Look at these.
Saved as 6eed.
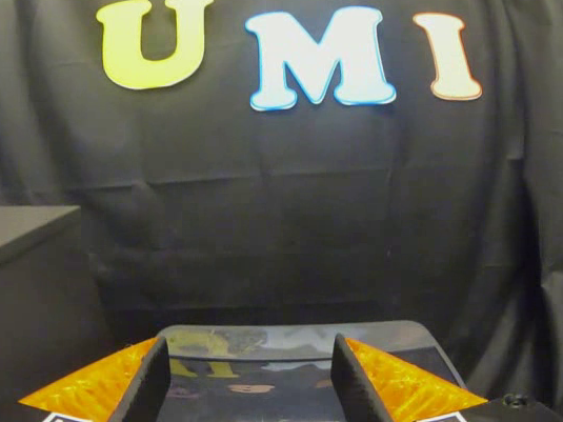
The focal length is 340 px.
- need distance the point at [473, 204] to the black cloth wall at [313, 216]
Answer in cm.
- About 44.5 centimeters.
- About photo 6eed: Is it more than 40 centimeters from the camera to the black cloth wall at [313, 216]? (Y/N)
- Y.
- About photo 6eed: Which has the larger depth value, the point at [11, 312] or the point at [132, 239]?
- The point at [132, 239].
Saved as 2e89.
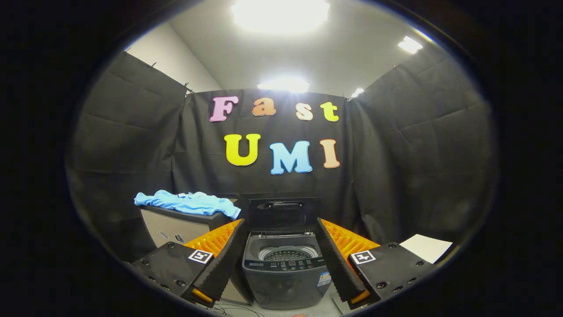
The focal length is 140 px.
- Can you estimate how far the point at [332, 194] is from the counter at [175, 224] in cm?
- About 114.5 centimeters.
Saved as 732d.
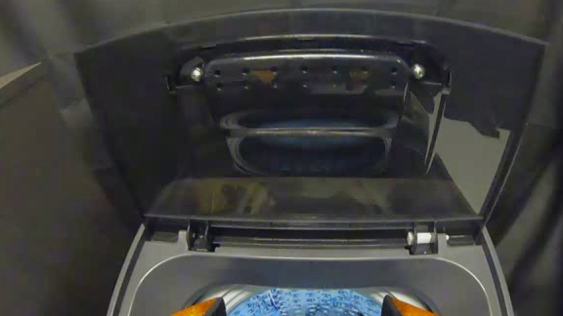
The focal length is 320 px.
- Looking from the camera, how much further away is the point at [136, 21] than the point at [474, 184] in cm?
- About 38.4 centimeters.
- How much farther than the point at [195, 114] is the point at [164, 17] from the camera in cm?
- About 40.0 centimeters.
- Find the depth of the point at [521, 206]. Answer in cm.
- About 80.9 centimeters.
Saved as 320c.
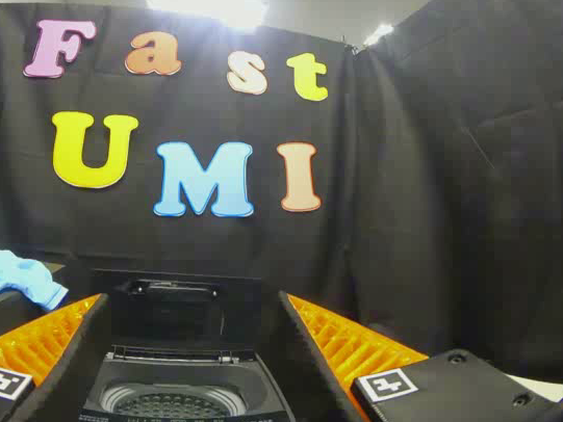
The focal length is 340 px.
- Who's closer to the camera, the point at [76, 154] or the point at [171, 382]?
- The point at [171, 382].
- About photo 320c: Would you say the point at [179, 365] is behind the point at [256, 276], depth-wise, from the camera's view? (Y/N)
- N.
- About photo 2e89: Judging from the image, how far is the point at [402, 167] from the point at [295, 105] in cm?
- About 112.8 centimeters.
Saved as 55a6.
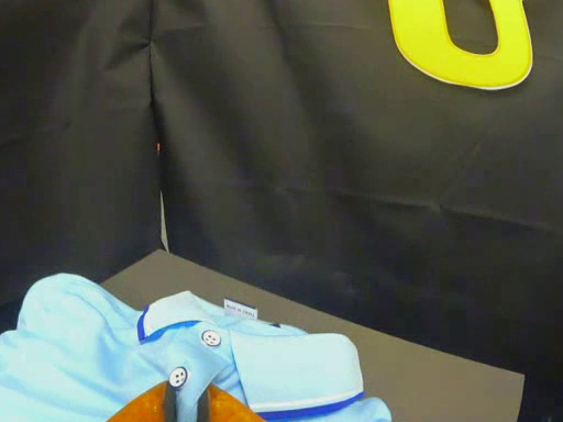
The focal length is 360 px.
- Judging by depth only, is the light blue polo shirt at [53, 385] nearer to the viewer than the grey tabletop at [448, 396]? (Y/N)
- Y.
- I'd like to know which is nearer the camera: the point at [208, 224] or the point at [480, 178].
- The point at [480, 178].
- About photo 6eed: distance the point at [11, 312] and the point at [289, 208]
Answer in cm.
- About 68.6 centimeters.
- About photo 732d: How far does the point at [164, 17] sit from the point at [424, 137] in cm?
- About 67.5 centimeters.
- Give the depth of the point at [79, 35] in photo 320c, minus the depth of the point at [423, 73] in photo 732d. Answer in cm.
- 80.6 centimeters.
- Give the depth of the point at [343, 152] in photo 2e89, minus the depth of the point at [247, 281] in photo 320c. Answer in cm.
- 54.0 centimeters.
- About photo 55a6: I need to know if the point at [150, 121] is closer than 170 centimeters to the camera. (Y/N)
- Y.
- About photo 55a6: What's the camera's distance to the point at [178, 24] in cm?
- About 64.2 centimeters.
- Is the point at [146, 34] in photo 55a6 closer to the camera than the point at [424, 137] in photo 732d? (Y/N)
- N.
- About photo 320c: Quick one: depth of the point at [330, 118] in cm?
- About 135.3 centimeters.
